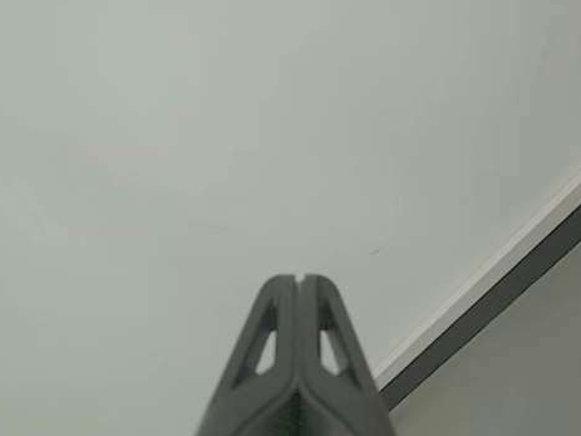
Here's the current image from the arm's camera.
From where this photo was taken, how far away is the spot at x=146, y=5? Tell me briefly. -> Somewhere near 58.7 centimeters.
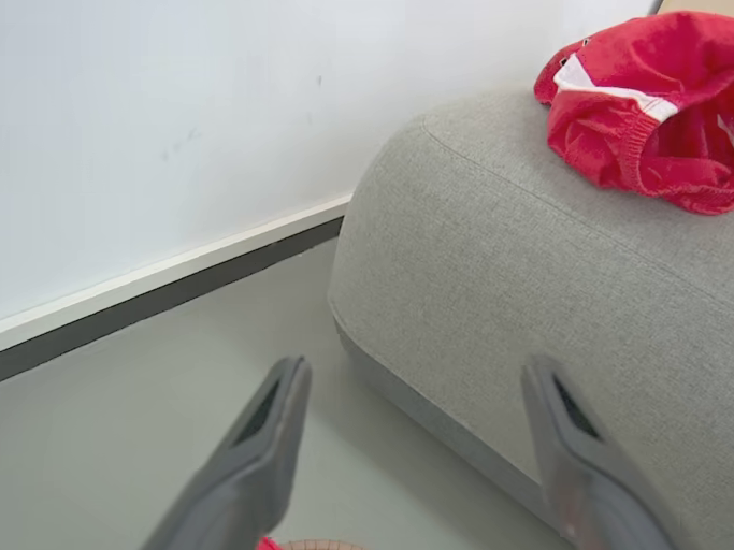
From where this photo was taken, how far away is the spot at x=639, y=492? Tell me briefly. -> Somewhere near 6.7 centimeters.
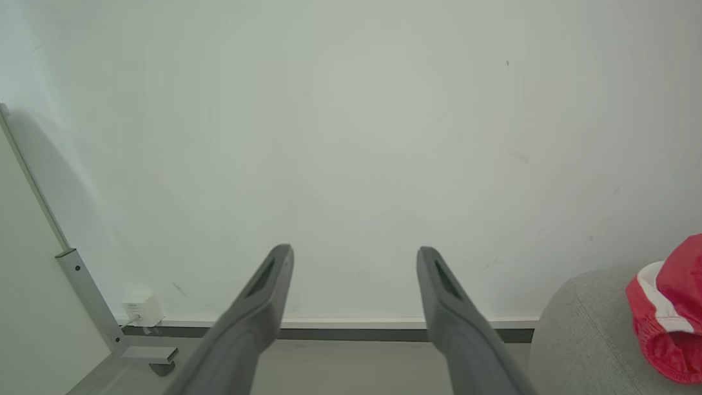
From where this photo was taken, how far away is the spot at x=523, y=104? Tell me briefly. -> Somewhere near 54.7 centimeters.
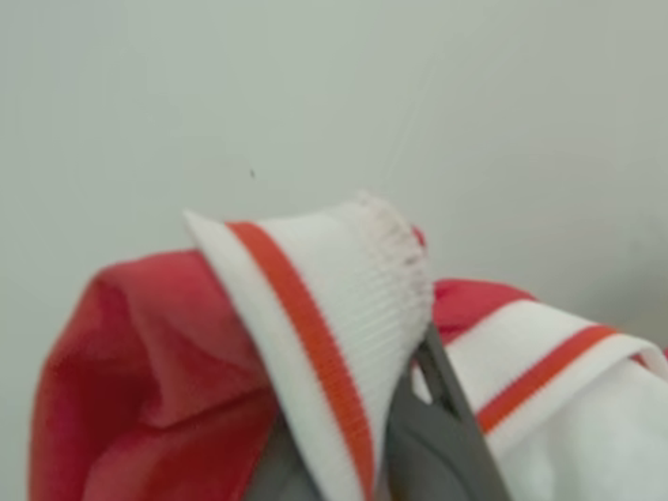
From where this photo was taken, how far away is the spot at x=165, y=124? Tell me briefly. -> Somewhere near 60.6 centimeters.
